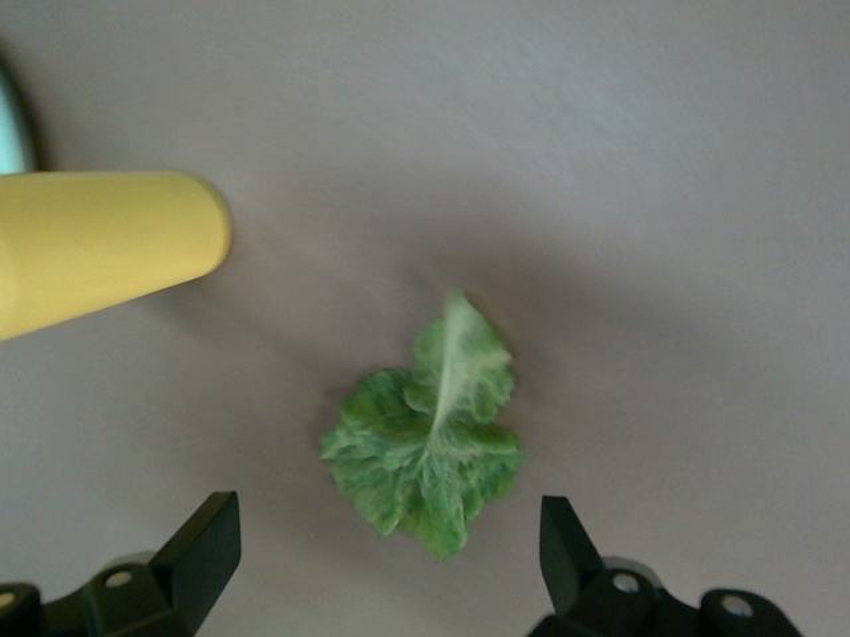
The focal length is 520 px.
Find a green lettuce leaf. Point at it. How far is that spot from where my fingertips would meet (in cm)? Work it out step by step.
Where the fingertips would meet: at (394, 507), depth: about 16.4 cm
Green lettuce leaf: at (417, 454), depth: about 30.3 cm
Ahead = object depth - fingertip depth = 30.3 - 16.4 = 13.9 cm
Right of the fingertips: about 0.5 cm
Down from the fingertips: about 1.9 cm
Distance = sqrt(ahead^2 + right^2 + down^2) = sqrt(13.9^2 + 0.5^2 + 1.9^2) = 14.0 cm
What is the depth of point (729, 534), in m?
0.302
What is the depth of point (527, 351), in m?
0.294
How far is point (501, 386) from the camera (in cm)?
28.5
